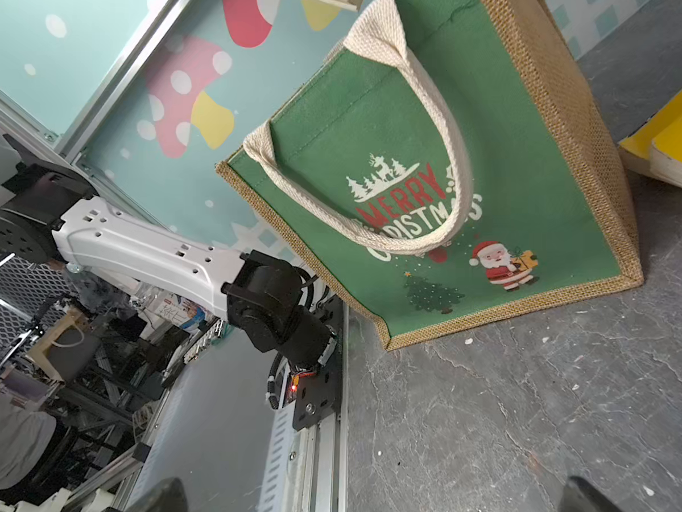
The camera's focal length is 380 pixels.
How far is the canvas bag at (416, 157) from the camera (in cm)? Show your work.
True size ≈ 24.3 cm
Opposite edges: (352, 28), (498, 319)
Apparent size = sqrt((498 - 352)^2 + (319 - 28)^2) = 326 px
Depth = focal length * true size / apparent size = 380 * 24.3 / 326 = 28.3 cm
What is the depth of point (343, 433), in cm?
39.6
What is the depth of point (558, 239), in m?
0.284
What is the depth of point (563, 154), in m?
0.239
